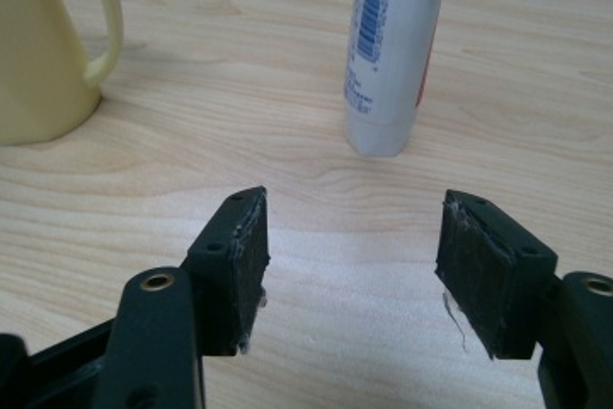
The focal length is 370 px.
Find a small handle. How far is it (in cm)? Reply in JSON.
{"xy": [101, 65], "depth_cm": 20.6}
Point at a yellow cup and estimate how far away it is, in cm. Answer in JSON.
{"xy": [33, 80], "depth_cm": 18.3}
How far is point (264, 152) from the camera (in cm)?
20.2
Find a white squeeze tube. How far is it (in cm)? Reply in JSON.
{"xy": [394, 23], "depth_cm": 13.8}
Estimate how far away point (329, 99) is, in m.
0.23
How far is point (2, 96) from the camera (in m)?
0.18
